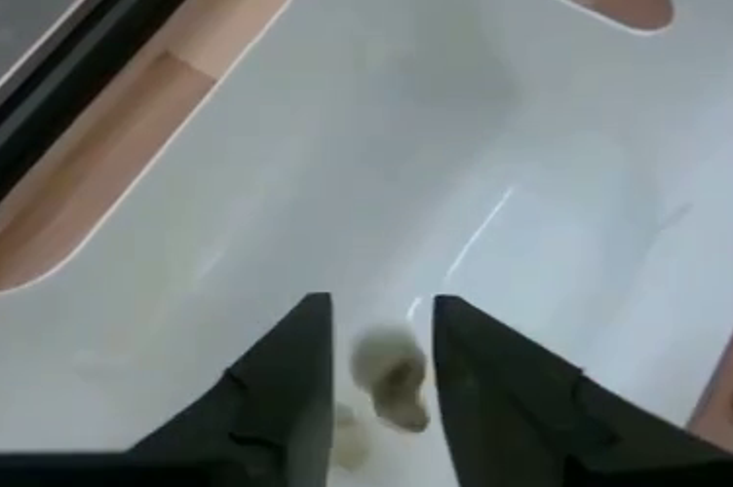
Query: Does the smooth white bin at (186, 207) appear on the right-hand side relative to the gripper?
Result: Nope
Query: How big is the gap between the gripper tips and the pale greyish trinket at (385, 376) in inches? Roughly is fine. Number only.
Result: 4
Query: How far is it, along the gripper's heading, from the fingertips to the smooth white bin at (186, 207) in inches? Roughly is fine. Number only.
Result: 3
